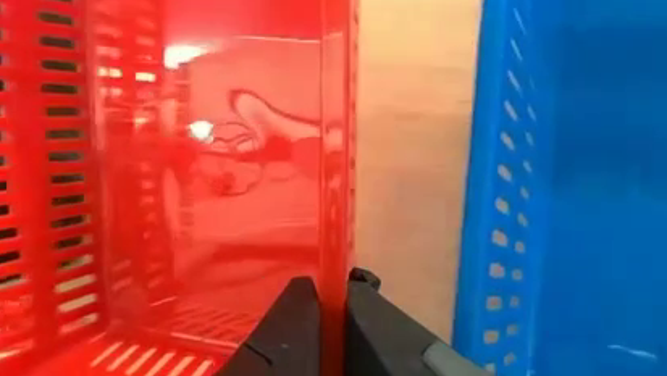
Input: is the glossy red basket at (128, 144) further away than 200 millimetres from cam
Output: No.
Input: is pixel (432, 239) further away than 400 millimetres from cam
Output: No.
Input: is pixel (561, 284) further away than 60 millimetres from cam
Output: Yes.
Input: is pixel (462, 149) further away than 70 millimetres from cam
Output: Yes.
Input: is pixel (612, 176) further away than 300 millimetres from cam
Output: No.
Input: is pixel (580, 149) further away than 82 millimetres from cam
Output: Yes.
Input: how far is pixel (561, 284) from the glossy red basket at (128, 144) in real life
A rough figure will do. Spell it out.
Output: One hundred thirty-seven millimetres.
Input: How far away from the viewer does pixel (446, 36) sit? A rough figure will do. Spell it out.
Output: One hundred seventy-two millimetres.
